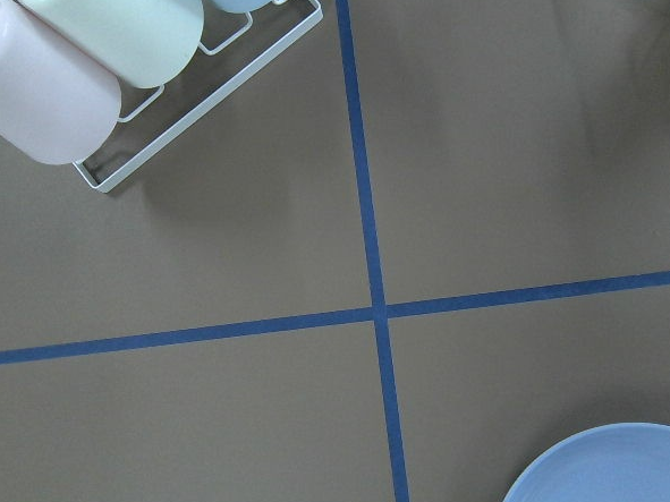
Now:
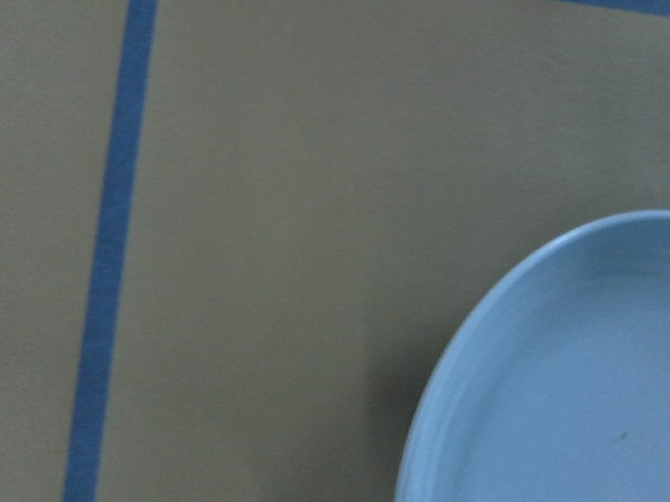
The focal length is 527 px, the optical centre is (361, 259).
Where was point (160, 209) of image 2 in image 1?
[416, 452]
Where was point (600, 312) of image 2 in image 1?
[655, 477]
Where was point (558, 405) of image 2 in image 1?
out of view
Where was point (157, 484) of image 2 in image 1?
out of view
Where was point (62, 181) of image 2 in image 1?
[370, 446]
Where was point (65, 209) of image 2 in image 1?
[374, 459]
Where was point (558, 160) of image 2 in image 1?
[620, 386]
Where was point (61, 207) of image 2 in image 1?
[372, 459]
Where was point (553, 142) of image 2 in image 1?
[616, 376]
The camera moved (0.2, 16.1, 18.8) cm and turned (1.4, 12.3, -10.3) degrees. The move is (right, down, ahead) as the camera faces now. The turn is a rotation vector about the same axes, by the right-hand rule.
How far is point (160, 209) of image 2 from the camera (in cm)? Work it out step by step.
In image 1: (416, 452)
Lens distortion: small
Corrected for the turn = (416, 452) rotated by (-1.4, -12.3, 10.3) degrees = (266, 465)
Shift in y = 465 − 209 = 256 px
Pixels from centre = 465 − 259 = 206 px
Depth = (focal length × move down − pixels from centre × move ahead) / shift = (527 × 16.1 − 206 × 18.8) / 256 = (8484.7 − 3872.8) / 256 = 4611.9 / 256 = 18.0 cm
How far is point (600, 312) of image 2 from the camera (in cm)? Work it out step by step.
In image 1: (655, 477)
Lens distortion: small
Corrected for the turn = (655, 477) rotated by (-1.4, -12.3, 10.3) degrees = (483, 510)
Shift in y = 510 − 312 = 198 px
Pixels from centre = 510 − 259 = 251 px
Depth = (focal length × move down − pixels from centre × move ahead) / shift = (527 × 16.1 − 251 × 18.8) / 198 = (8484.7 − 4718.8) / 198 = 3765.9 / 198 = 19.0 cm
